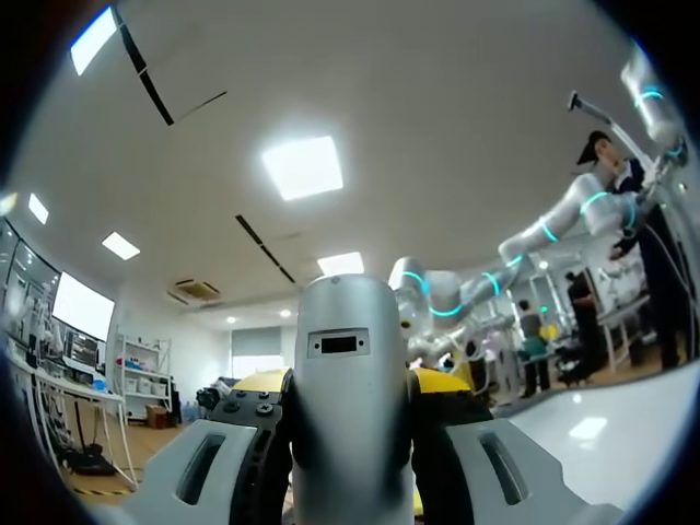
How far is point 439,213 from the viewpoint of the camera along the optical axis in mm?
2707

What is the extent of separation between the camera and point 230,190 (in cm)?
192.2

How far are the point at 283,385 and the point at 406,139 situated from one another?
2.100 m

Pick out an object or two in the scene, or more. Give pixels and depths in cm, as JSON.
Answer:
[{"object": "silver probe", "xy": [351, 383], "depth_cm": 7.7}]

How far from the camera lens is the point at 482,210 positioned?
2684 mm

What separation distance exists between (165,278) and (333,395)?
14.112ft

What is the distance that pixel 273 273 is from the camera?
135.49 inches

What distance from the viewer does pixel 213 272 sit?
3.104 m

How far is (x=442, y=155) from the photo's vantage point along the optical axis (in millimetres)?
1920

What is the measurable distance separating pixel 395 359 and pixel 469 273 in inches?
190.16

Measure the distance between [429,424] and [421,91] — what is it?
6.434 ft

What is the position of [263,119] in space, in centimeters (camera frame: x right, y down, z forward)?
(-70.2, -114.8, 138.5)

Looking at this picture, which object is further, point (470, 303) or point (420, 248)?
point (420, 248)

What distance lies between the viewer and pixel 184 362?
365.6 cm

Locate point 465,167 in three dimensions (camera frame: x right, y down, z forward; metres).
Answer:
(1.150, -1.077, 2.060)

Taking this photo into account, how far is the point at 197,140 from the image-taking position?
4.395ft

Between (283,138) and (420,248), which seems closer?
(283,138)

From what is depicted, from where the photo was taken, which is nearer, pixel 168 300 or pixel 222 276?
pixel 222 276
